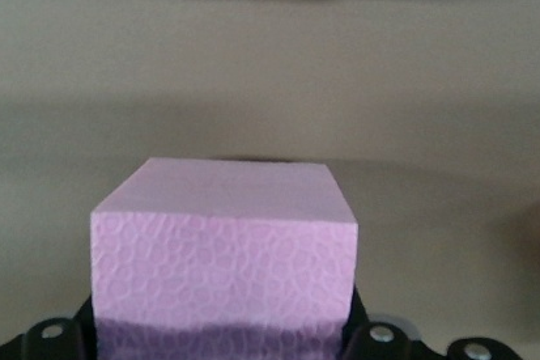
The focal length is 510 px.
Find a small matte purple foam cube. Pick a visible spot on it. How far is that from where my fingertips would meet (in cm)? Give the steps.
Where the fingertips would meet: pixel (231, 299), depth ≈ 16.4 cm
Small matte purple foam cube: pixel (222, 259), depth ≈ 11.6 cm
Ahead = object depth - fingertip depth = 11.6 - 16.4 = -4.8 cm
Right of the fingertips ≈ 0.1 cm
Down from the fingertips ≈ -2.7 cm
Total distance = sqrt(ahead^2 + right^2 + down^2) = sqrt((-4.8)^2 + 0.1^2 + (-2.7)^2) = 5.5 cm
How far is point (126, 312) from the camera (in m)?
0.12
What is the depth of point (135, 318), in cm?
11.7
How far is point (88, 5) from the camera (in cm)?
19.5
